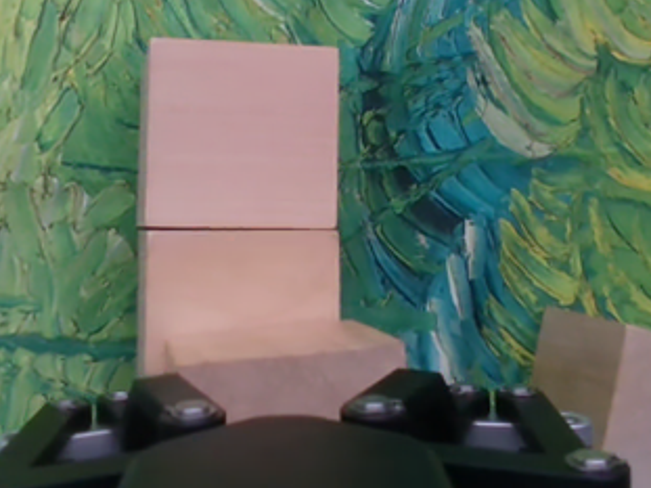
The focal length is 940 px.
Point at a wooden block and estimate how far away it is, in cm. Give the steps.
Position in the image: (225, 279)
Edge pixels: (139, 302), (338, 302)
Span in the image = 338 - 139 = 199 px
Actual span ≈ 6.1 cm
Distance = focal length × actual span / span in the image = 940 × 6.1 / 199 = 28.8 cm
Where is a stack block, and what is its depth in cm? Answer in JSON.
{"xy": [243, 329], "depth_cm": 28.8}
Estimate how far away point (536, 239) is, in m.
0.37
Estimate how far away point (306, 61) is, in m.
0.30
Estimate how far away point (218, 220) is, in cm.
29.0
